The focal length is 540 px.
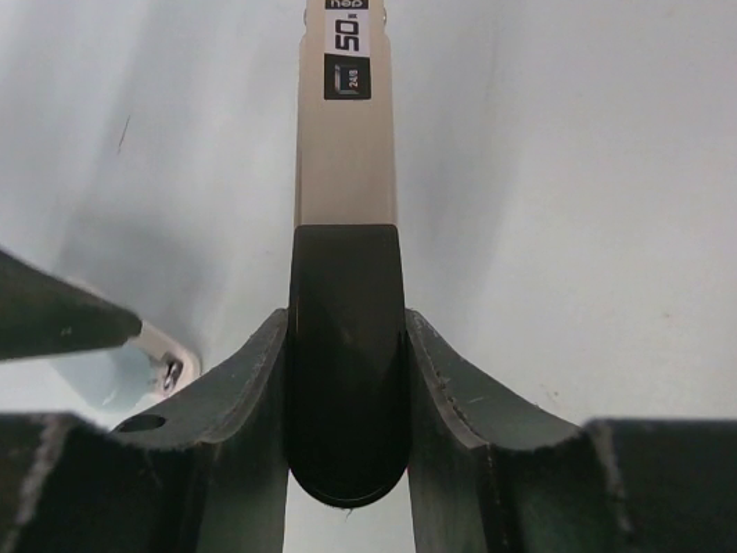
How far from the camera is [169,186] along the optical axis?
29.4cm

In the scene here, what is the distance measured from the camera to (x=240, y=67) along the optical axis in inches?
11.37

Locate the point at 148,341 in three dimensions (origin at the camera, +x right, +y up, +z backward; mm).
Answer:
(-107, -32, -262)

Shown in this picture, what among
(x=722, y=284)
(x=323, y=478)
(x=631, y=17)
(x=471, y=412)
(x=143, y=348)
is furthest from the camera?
(x=143, y=348)

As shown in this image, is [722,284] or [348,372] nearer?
[348,372]

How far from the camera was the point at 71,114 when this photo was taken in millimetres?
326

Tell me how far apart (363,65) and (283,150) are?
121 millimetres

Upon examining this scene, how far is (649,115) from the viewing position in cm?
22.0

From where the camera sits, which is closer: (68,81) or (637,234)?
(637,234)

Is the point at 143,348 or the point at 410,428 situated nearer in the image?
the point at 410,428

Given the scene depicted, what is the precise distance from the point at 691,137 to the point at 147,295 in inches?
10.49

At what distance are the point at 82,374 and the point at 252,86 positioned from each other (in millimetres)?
166

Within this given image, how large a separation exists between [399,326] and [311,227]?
0.111 ft

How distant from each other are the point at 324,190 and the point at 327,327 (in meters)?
0.04

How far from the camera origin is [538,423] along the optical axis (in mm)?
76

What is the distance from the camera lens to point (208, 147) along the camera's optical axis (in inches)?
11.38

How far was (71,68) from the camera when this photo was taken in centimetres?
33.1

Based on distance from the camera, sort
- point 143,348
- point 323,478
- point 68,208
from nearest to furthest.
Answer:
point 323,478, point 143,348, point 68,208

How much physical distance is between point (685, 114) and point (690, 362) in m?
0.10

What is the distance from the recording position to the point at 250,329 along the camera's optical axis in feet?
0.88

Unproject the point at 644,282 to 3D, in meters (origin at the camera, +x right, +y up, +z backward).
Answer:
(0.108, -0.002, -0.213)

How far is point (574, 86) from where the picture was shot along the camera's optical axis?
23.1 cm

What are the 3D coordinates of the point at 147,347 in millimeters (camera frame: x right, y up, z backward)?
(-106, -34, -257)
